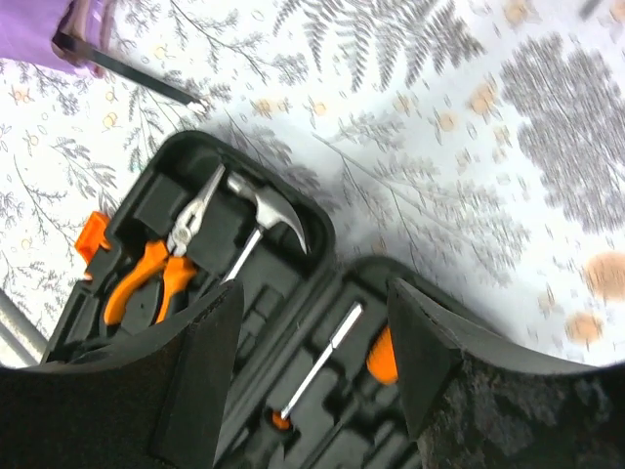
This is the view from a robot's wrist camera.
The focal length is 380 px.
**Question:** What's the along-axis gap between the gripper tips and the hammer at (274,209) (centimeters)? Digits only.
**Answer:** 9.9

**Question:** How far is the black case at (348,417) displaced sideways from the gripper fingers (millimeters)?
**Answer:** right by 23

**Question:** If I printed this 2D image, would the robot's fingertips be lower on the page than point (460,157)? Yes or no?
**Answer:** Yes

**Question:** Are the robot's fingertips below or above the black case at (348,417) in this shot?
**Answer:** Above

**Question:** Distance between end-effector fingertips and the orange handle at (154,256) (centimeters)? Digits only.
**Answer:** 17.4

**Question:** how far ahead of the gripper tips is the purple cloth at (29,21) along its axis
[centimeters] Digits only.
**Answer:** 20.8

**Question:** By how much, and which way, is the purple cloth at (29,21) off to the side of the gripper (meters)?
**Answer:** left by 0.203

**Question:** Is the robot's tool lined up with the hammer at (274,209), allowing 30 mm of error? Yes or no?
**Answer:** No

